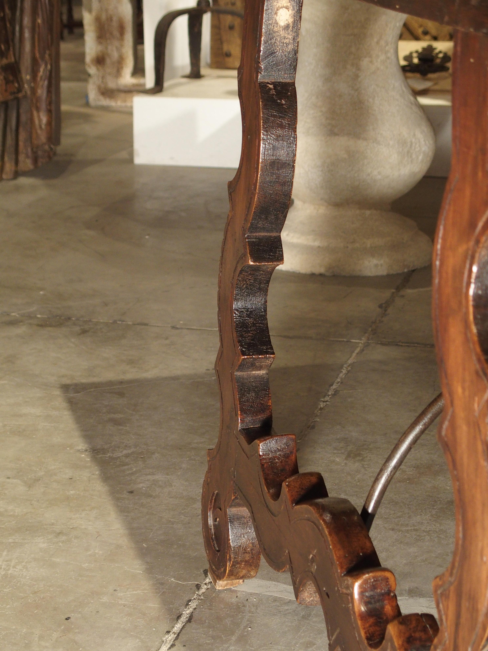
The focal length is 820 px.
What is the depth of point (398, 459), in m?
1.123
